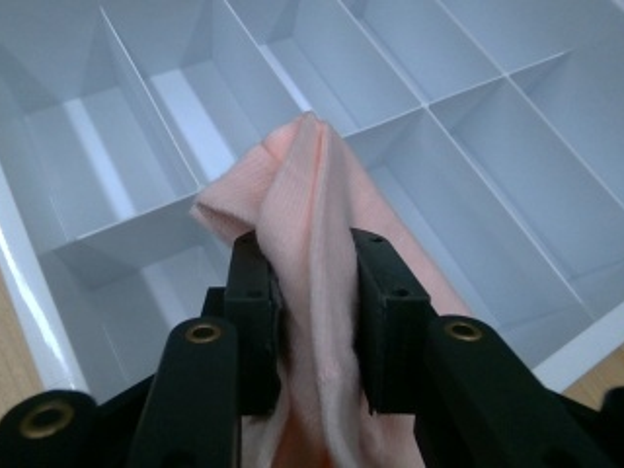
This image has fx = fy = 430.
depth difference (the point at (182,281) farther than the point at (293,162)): 4.0 in.
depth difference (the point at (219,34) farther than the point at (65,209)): 1.4 in.
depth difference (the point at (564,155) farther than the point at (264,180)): 4.9 in.
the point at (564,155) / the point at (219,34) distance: 7.7 in.
